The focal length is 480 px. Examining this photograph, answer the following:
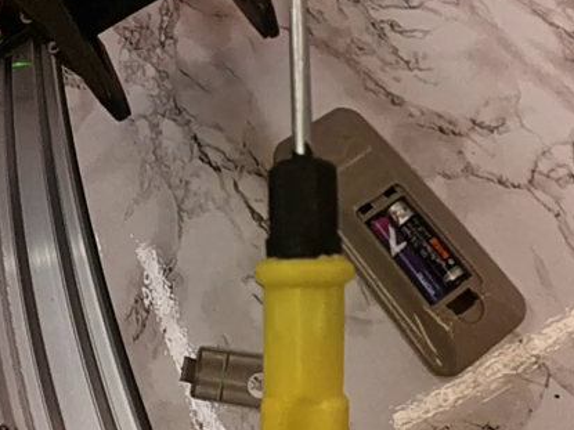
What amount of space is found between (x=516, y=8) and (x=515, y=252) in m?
0.169

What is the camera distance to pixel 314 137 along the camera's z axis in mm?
218

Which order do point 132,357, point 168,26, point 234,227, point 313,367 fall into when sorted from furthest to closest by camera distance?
point 168,26, point 234,227, point 132,357, point 313,367

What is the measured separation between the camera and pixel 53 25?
0.134 m

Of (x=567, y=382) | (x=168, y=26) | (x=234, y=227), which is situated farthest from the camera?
(x=168, y=26)

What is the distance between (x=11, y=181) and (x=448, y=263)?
0.259m

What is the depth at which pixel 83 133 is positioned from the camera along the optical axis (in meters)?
0.275

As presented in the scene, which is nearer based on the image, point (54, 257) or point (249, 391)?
point (249, 391)

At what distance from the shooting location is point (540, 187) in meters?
0.210

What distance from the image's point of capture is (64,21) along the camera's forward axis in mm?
135

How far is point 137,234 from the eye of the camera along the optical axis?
9.28 inches

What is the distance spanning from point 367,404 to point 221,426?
6.2 centimetres

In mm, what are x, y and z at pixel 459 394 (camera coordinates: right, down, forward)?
(71, 73, 177)

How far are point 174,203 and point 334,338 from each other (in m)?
0.173

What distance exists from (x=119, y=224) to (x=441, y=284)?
16.2cm

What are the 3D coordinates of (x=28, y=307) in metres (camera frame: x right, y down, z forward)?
(-0.140, 0.049, 0.229)

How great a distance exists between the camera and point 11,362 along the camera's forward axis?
0.213 m

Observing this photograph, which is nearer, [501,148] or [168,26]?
[501,148]

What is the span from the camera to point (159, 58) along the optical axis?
0.292 metres

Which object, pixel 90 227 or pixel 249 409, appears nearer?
pixel 249 409

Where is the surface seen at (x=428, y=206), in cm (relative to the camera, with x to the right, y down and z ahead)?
(5.9, -0.4, 19.5)

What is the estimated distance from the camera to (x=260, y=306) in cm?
20.9
